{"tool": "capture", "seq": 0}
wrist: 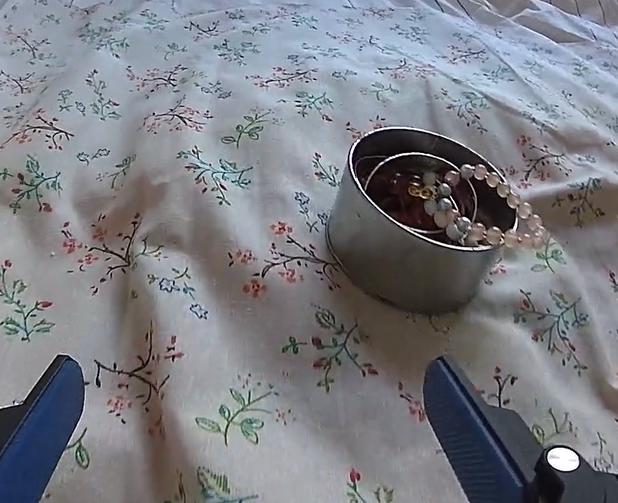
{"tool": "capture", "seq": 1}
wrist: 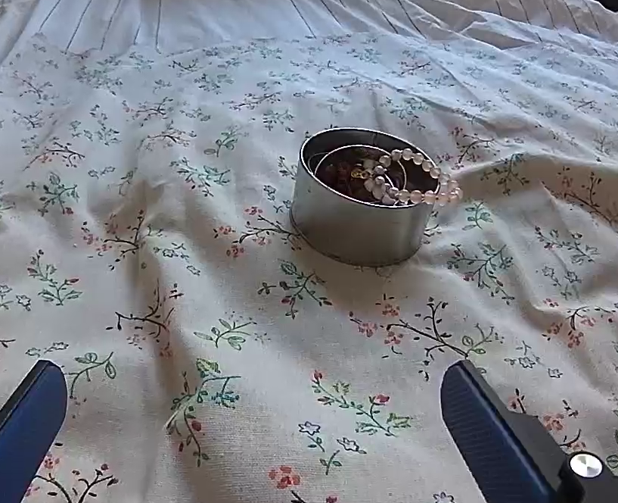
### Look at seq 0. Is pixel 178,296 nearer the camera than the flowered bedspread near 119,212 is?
yes

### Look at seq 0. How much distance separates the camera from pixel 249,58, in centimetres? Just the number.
40.1

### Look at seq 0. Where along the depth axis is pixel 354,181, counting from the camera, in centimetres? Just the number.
22.3

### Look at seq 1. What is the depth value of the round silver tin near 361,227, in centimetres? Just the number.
28.9

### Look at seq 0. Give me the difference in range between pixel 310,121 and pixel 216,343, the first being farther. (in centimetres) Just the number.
12.4

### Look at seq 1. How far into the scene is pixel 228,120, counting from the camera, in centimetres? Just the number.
40.5

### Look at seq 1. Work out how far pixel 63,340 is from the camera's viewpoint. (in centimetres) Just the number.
23.2

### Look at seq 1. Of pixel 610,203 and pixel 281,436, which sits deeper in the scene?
pixel 610,203

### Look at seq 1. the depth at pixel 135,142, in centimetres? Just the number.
40.6

